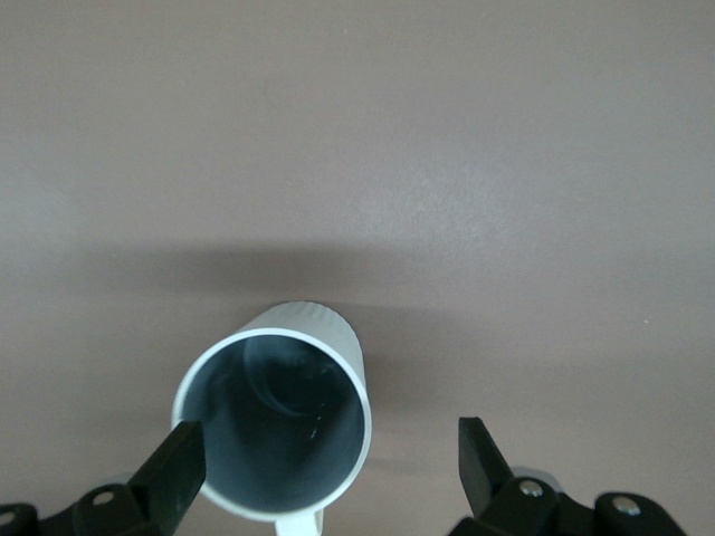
Is the gripper going to be short of the cup even after moving 200mm in the direction it points?
Options: Yes | No
=> No
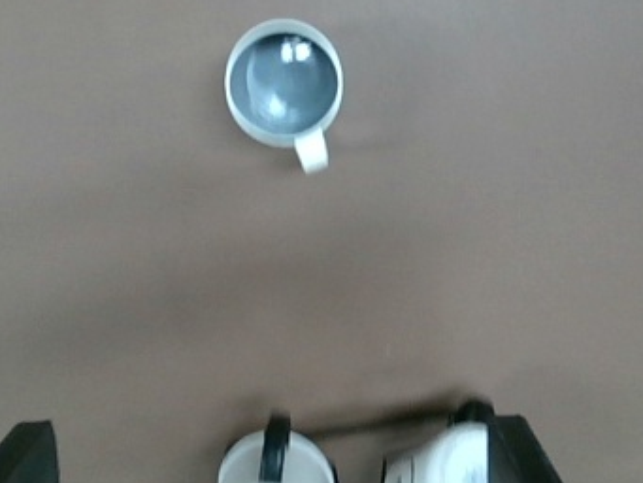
Is the gripper going to be short of the cup at pixel (285, 66) even after moving 300mm in the direction it points?
Options: No | Yes
=> Yes
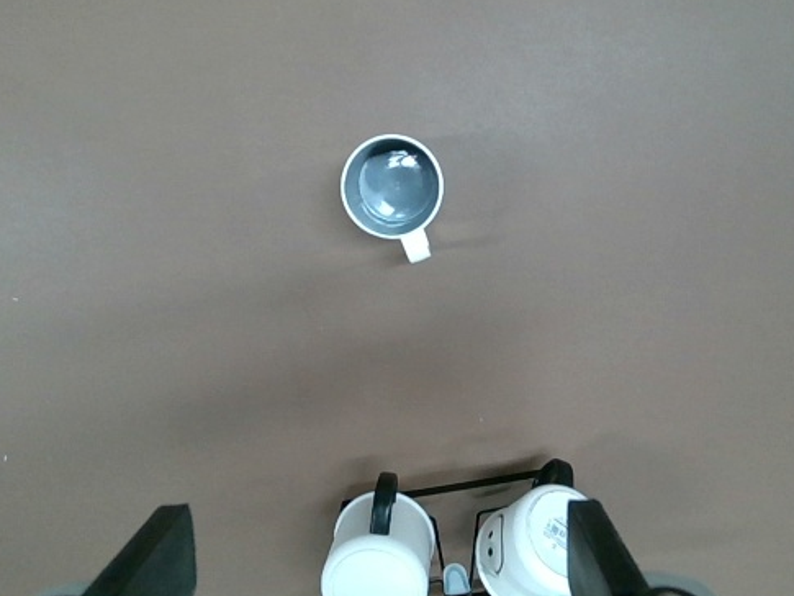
Is the gripper going to be short of the cup at pixel (392, 185) even after moving 200mm in the direction it points?
Options: Yes | No
=> Yes
